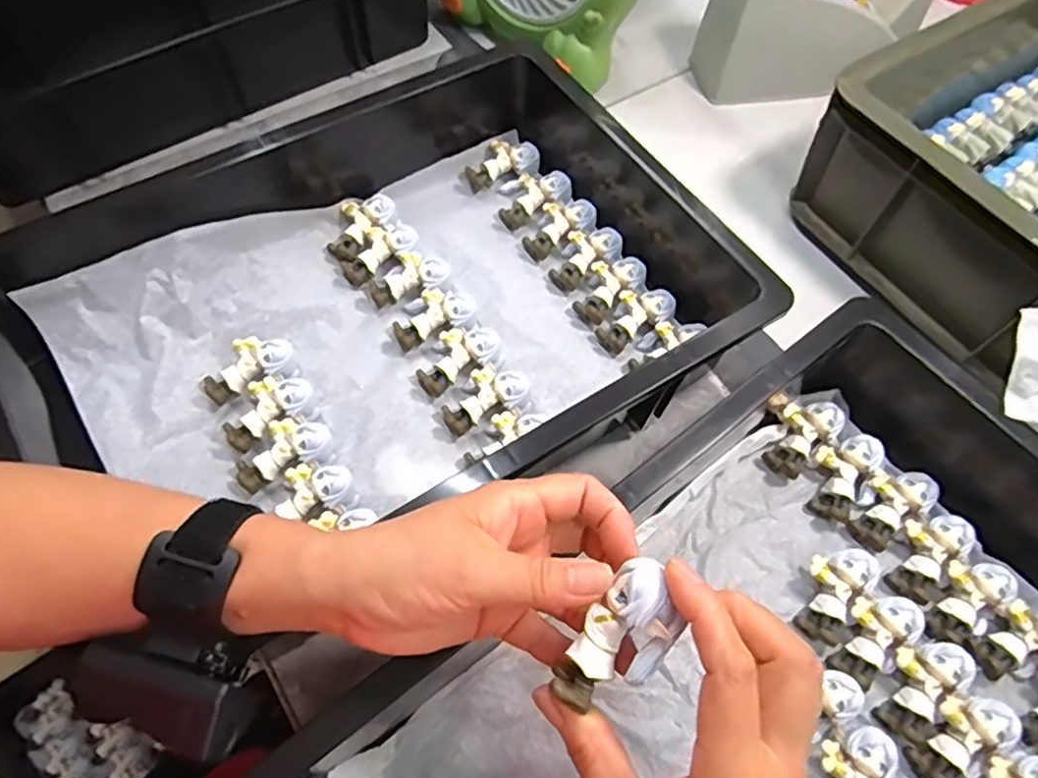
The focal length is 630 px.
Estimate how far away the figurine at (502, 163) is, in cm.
54.8
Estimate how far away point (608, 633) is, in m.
0.234
